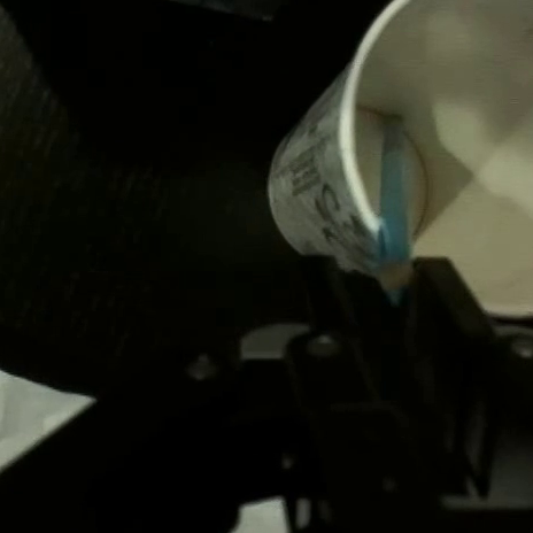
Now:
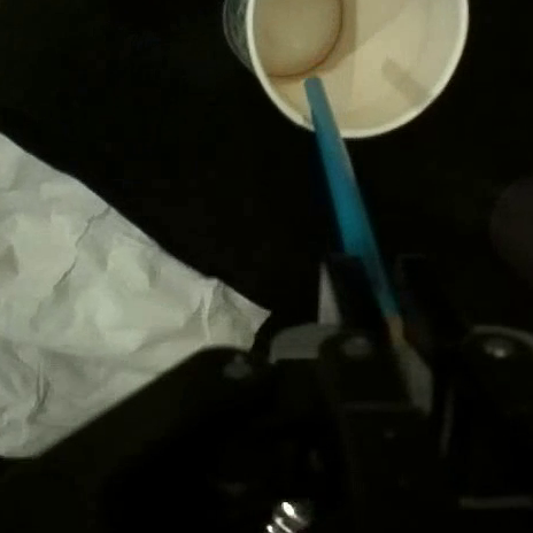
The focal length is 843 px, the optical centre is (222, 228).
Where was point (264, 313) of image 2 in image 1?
hidden
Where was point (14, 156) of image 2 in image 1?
out of view
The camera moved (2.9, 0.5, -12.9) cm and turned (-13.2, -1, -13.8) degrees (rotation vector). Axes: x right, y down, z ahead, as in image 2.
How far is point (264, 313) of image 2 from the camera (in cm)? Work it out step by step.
Match in image 1: hidden, so can't triangulate
Estimated depth ≈ 45.4 cm
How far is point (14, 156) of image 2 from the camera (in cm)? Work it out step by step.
Match in image 1: out of view, so can't triangulate
Estimated depth ≈ 39.6 cm
